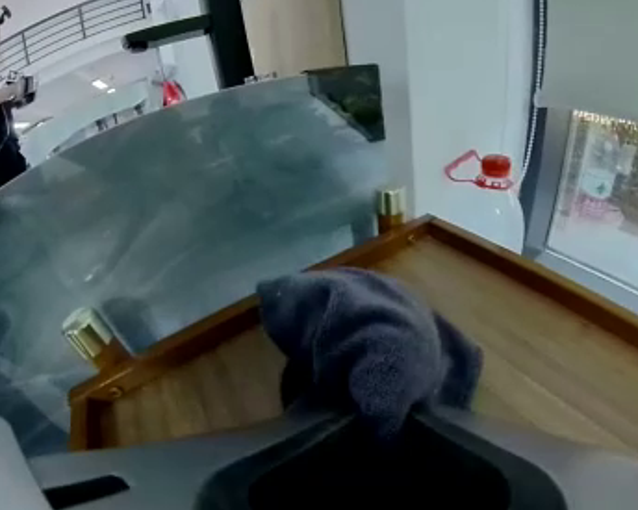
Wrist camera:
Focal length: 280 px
(1) Quick sanity check: pixel column 527, row 99 more than 0.2 m out from the camera? Answer yes or no.
Solution: Yes
(2) Which is farther from the spot the photo was taken from, pixel column 186, row 119 or pixel column 264, row 232?
Solution: Pixel column 264, row 232
(3) What's the camera's distance to pixel column 357, row 327?
Solution: 0.104 m
